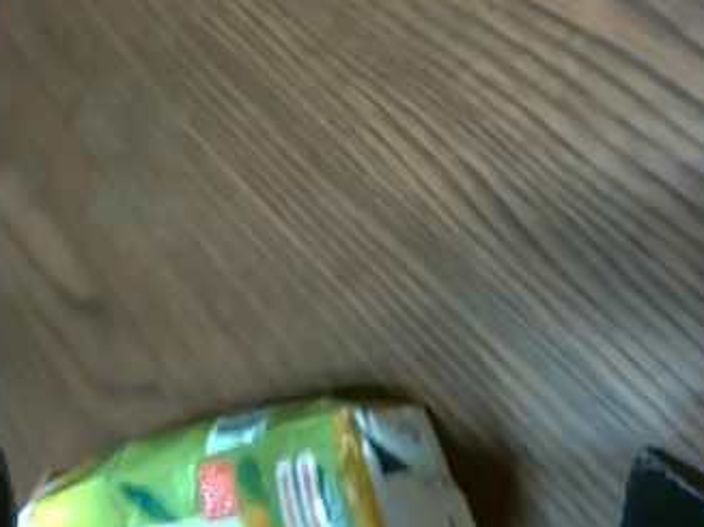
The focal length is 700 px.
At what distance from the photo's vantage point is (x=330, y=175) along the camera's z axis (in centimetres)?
19.3

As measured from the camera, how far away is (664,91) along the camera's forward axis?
0.511 ft

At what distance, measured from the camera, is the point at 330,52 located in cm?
19.7

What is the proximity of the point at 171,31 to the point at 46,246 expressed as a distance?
3.52 inches

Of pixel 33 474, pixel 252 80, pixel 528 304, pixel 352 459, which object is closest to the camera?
pixel 352 459

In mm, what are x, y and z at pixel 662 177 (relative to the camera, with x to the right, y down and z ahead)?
(67, -19, 154)

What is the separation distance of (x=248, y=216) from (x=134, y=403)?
71 millimetres

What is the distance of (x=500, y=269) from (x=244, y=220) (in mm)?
78

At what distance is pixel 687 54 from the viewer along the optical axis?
0.154 meters

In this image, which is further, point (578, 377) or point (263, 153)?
point (263, 153)

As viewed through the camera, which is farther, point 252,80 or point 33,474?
point 33,474

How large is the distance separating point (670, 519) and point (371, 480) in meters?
0.065

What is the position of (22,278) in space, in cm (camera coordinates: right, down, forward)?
(-12.1, 0.5, 25.1)

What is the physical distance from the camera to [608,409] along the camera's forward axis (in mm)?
155

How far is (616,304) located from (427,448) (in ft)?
0.172

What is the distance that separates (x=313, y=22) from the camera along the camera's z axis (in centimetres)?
20.1

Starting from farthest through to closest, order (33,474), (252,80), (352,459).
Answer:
(33,474), (252,80), (352,459)

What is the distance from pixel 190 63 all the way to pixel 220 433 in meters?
0.121

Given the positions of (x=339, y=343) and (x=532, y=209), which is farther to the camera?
(x=339, y=343)

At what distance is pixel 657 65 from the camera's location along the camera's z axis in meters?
0.157

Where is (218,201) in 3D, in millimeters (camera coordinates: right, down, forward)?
(-41, -19, 211)

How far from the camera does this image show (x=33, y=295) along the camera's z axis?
9.71 inches

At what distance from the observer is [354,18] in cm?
19.5
